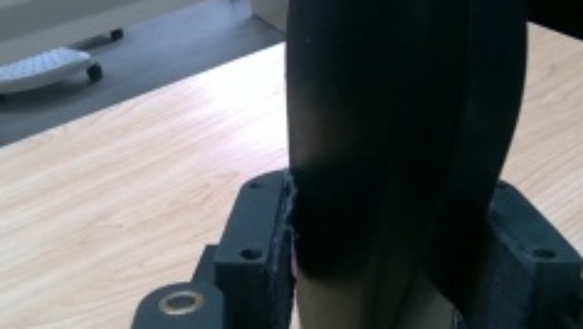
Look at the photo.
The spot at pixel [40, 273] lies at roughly 377 mm from the camera.
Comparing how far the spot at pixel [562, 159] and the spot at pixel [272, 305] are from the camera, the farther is the spot at pixel [562, 159].
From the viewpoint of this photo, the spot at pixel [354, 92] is 82 mm away.
